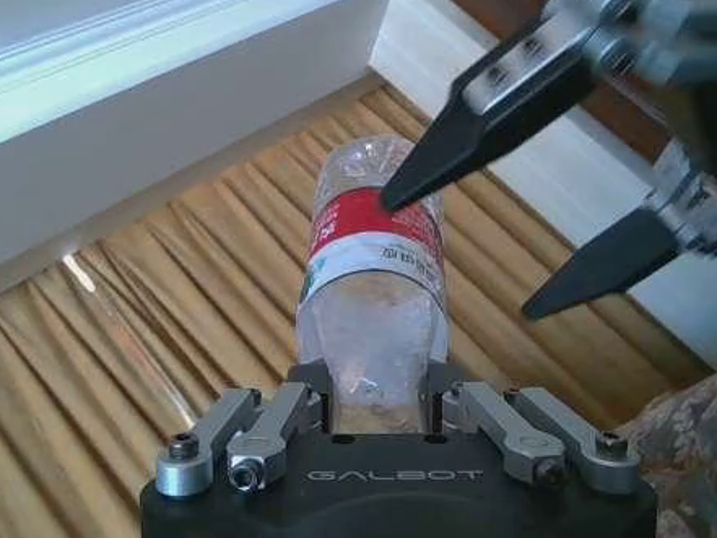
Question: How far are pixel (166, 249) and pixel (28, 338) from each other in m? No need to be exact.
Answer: 0.6 metres

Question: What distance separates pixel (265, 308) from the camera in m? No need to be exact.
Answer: 2.4 metres

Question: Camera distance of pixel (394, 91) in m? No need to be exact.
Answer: 3.1 metres

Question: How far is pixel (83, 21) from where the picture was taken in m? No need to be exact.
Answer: 1.7 metres

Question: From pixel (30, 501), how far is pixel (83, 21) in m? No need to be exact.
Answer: 1.4 metres

